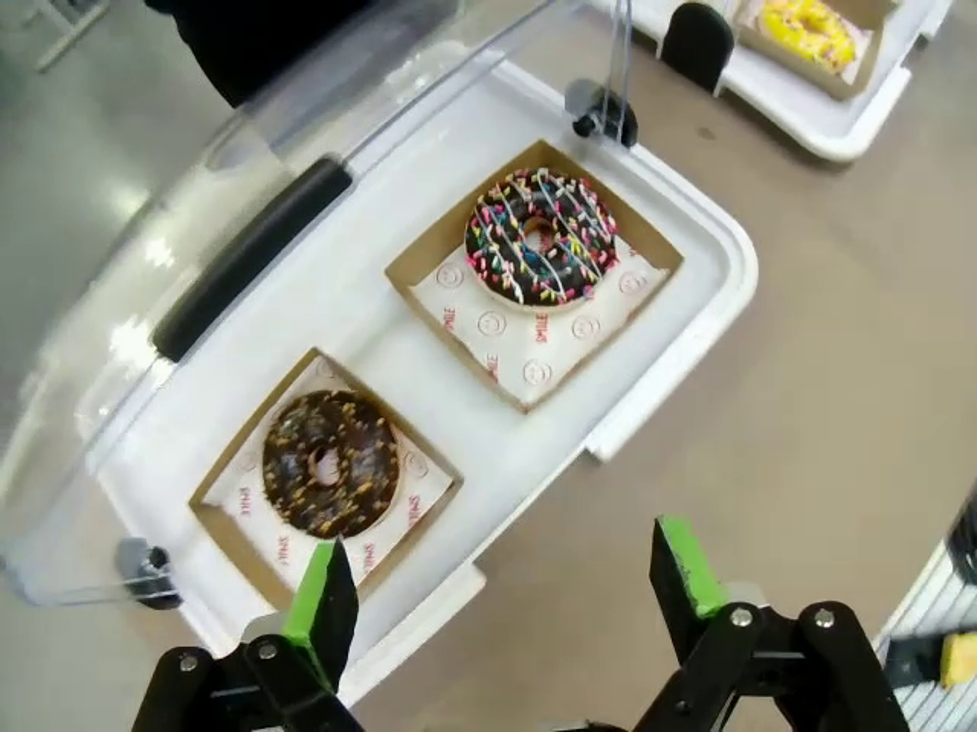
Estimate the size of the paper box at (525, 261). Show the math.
True size ≈ 13.1 cm
Edges: (462, 198), (607, 344)
Size in the image = √((607 - 462)² + (344 - 198)²) = 206 px
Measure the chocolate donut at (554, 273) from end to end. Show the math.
True size ≈ 8.9 cm
Edges: (497, 185), (584, 295)
Size in the image = √((584 - 497)² + (295 - 185)²) = 140 px
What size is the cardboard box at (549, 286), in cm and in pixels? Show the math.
True size ≈ 13.2 cm
Edges: (462, 198), (608, 345)
Size in the image = √((608 - 462)² + (345 - 198)²) = 207 px
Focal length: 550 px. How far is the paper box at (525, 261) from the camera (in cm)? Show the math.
Depth = focal length × true size / size in the image = 550 × 13.1 / 206 = 35.0 cm
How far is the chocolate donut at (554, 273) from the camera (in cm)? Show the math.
Depth = focal length × true size / size in the image = 550 × 8.9 / 140 = 35.0 cm
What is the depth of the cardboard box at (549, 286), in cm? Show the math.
Depth = focal length × true size / size in the image = 550 × 13.2 / 207 = 35.1 cm
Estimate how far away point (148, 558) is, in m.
0.310
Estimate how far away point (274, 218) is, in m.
0.171
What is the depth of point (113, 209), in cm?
153.0
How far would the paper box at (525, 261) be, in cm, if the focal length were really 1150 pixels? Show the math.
Depth = focal length × true size / size in the image = 1150 × 13.1 / 206 = 73.1 cm
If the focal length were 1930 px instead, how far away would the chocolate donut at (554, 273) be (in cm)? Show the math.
Depth = focal length × true size / size in the image = 1930 × 8.9 / 140 = 122.7 cm
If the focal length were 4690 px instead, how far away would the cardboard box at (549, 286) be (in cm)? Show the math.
Depth = focal length × true size / size in the image = 4690 × 13.2 / 207 = 299.1 cm
